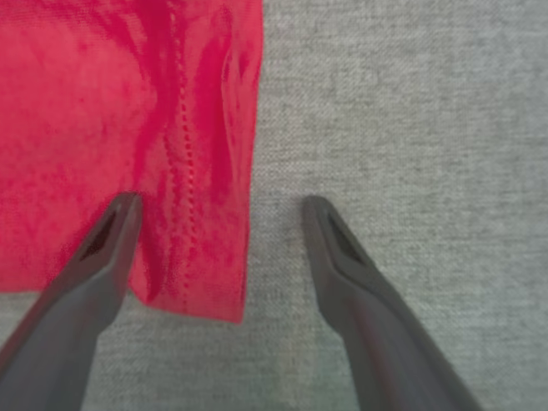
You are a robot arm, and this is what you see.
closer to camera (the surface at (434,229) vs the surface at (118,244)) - the surface at (118,244)
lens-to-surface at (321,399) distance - 10.7 centimetres
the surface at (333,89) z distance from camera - 9.9 centimetres
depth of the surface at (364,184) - 10.3 centimetres
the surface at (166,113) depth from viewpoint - 9.1 centimetres
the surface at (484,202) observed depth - 10.6 centimetres
